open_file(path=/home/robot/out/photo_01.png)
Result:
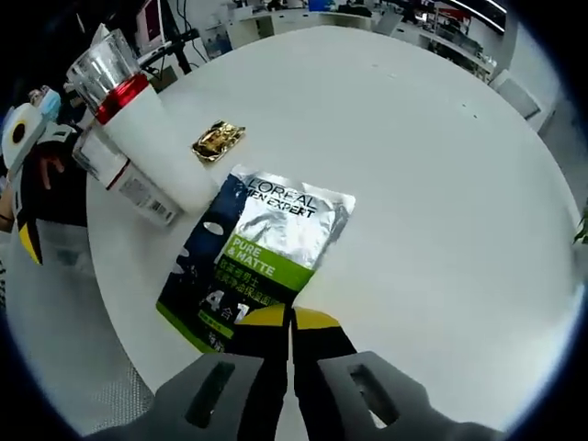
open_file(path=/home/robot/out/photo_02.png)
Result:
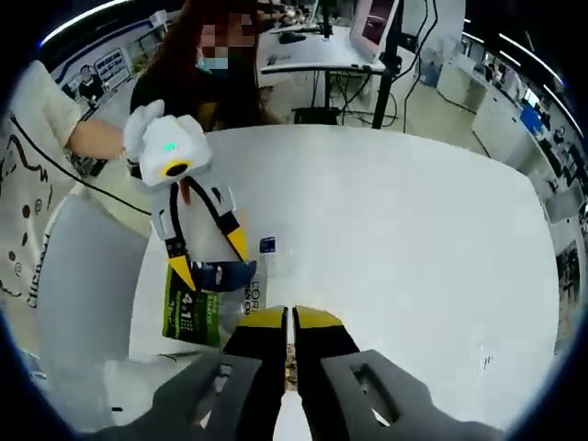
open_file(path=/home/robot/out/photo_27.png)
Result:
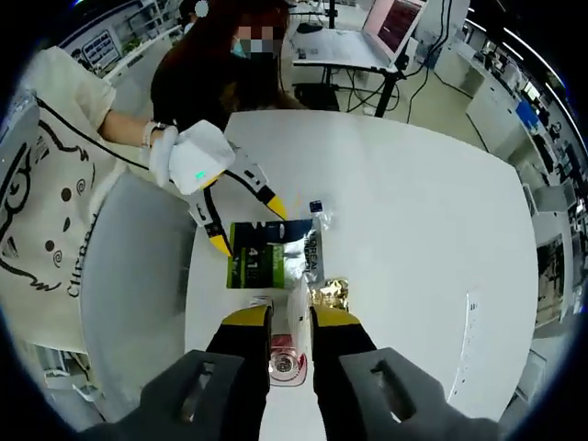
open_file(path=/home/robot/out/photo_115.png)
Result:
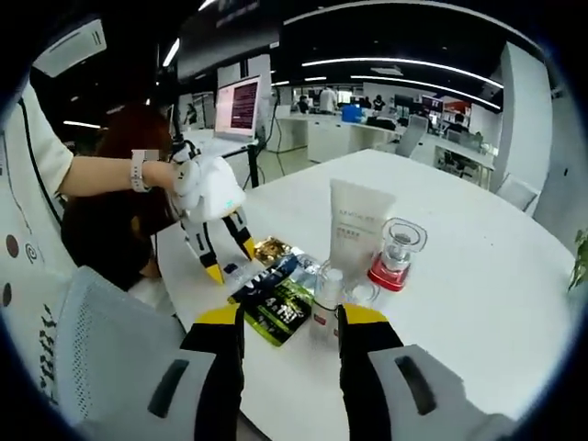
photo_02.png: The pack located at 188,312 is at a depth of 0.204 metres.
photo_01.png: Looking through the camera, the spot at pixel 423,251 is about 0.126 metres away.
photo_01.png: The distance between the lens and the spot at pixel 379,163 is 0.165 metres.
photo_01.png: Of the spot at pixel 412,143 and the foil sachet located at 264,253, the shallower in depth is the foil sachet located at 264,253.
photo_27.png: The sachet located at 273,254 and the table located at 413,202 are 0.298 metres apart.
